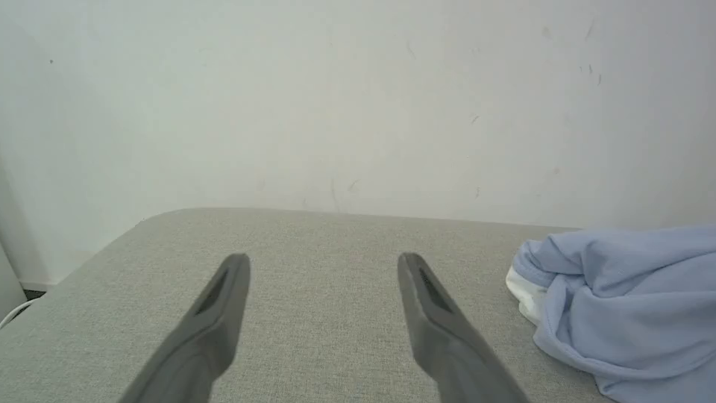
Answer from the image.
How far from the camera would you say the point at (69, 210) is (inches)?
30 inches
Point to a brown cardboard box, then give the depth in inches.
can't see any brown cardboard box
